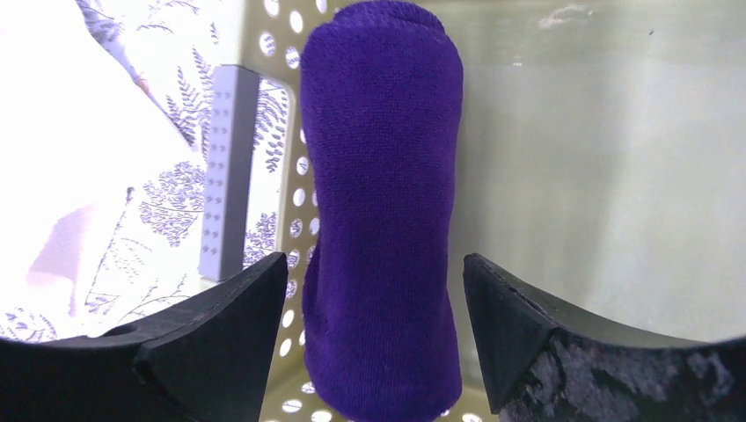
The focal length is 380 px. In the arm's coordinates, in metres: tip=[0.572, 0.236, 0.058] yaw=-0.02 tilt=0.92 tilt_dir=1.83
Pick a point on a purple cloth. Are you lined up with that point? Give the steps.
Purple cloth: at (382, 69)
Going straight down, the gripper lands at: (374, 259)
Error right in the picture ≈ 0.009 m
Error up in the picture ≈ 0.067 m
Picture right, in the arm's axes = (cos(yaw), sin(yaw)) = (cos(-0.02), sin(-0.02)) = (1.000, -0.020)
Picture up, in the arm's axes = (-sin(yaw), cos(yaw)) = (0.020, 1.000)
Move = error right × picture right + error up × picture up = 0.009 × (1.000, -0.020) + 0.067 × (0.020, 1.000) = (0.010, 0.067) m
Goal = tip + move = (0.572, 0.236) + (0.010, 0.067) = (0.582, 0.303) m
Distance to move = √(0.010² + 0.067²) = 0.068 m
Lined up (within 0.02 m)? 0.068 ≥ 0.02, so no
